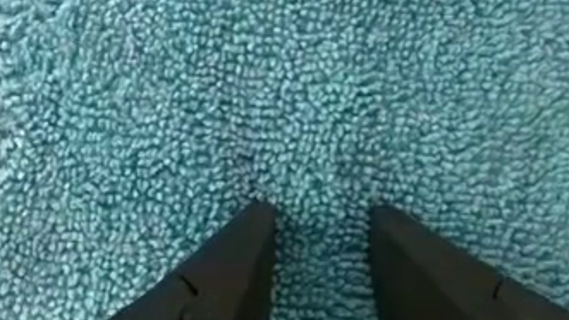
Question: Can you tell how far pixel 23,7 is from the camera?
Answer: Roughly 4.2 in.

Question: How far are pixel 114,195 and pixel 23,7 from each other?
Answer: Roughly 1.6 in.

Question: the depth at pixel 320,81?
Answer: I'd say 4.2 in.

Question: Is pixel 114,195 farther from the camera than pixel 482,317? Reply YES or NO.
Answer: YES

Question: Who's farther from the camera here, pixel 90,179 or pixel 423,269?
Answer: The more distant is pixel 90,179.

